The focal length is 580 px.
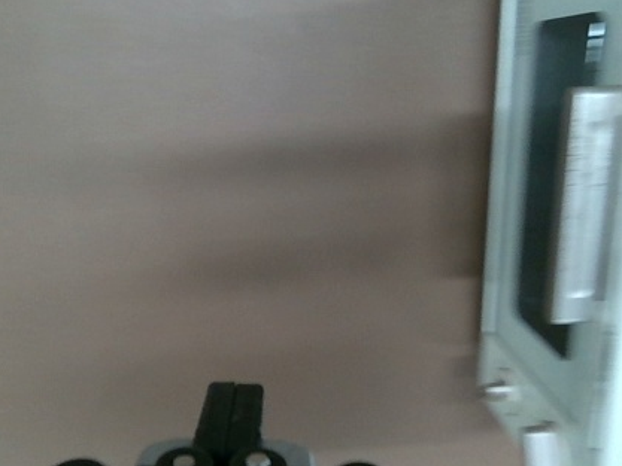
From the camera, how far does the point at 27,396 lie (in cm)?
51.8

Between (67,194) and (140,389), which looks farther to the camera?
(140,389)

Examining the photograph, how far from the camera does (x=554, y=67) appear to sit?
1.252ft

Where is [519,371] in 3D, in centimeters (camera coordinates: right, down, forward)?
(16.1, 10.7, 45.7)

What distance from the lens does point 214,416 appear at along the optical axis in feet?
0.425

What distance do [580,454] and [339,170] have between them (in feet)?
0.884

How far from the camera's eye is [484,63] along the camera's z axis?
0.481 m

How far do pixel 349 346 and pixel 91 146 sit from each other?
0.290 metres

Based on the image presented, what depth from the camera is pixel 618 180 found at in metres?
0.315

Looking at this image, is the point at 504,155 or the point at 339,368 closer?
the point at 504,155

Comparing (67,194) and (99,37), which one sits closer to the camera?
(99,37)

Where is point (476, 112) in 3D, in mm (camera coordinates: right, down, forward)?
(140, -103, 492)

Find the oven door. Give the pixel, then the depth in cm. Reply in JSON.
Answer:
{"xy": [537, 188], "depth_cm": 41.3}

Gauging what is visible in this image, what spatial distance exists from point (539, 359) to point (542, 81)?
0.651 feet

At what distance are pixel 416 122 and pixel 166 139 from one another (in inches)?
8.30

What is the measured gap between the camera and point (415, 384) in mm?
560

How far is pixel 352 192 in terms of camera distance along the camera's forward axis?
50.0 cm

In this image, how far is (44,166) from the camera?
46.3 cm
